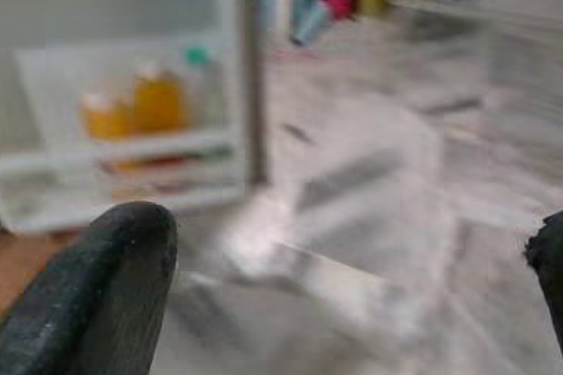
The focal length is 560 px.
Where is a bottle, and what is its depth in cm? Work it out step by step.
Pixel: (159, 97)
Endpoints: (157, 66), (162, 132)
Size in the image = sqrt((162 - 157)^2 + (132 - 66)^2) = 66 px
Actual size: about 9.4 cm
Distance = focal length * actual size / size in the image = 560 * 9.4 / 66 = 79.8 cm
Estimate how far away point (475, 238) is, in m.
1.234
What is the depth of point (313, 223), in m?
1.247
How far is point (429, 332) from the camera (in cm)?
103.8
